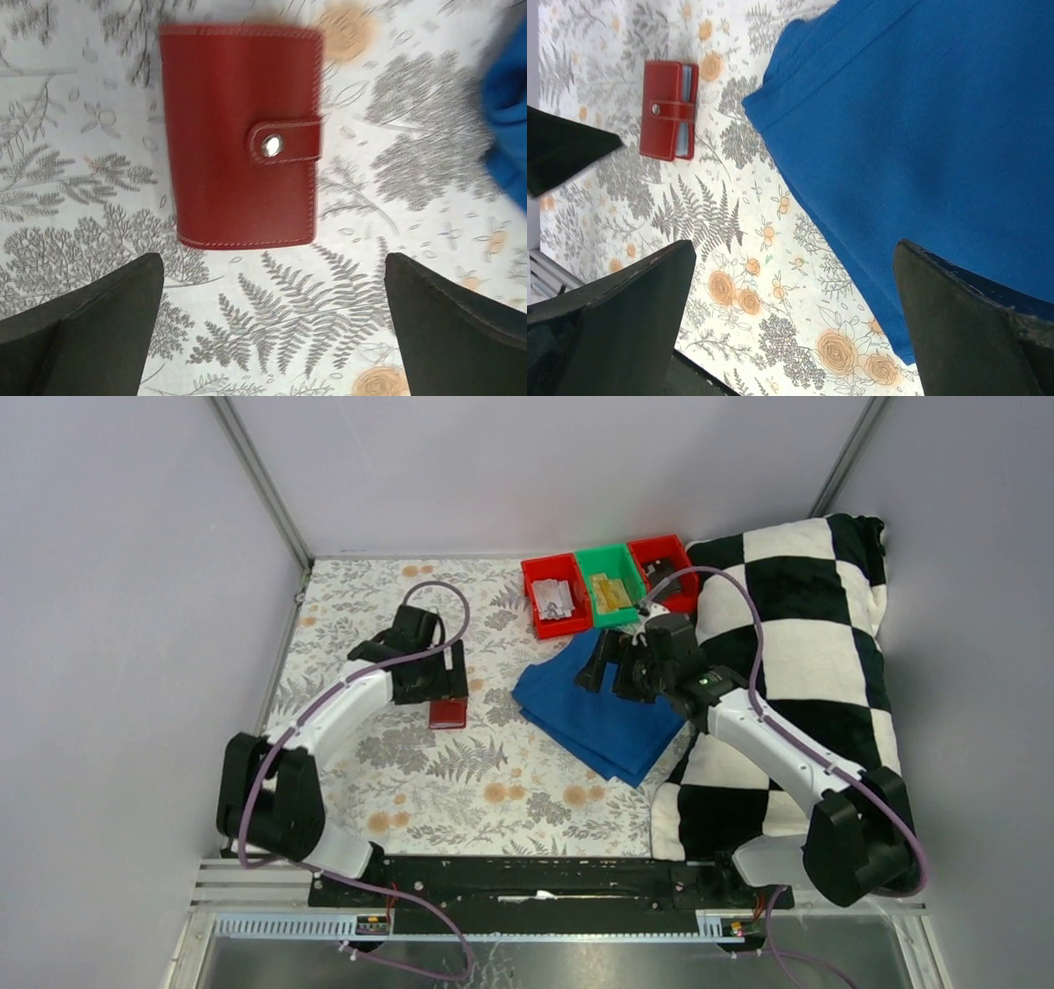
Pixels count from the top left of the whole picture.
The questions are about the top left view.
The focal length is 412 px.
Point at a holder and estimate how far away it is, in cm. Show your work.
Location: (242, 138)
Edge pixels: (241, 24), (241, 249)
Size in the image = 249 − 24 = 225 px
Physical size ≈ 10.4 cm
Depth = focal length × physical size ÷ size in the image = 412 × 10.4 ÷ 225 = 19.0 cm
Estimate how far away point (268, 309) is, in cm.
25.7
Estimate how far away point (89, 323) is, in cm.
8.4
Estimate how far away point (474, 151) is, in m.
0.24
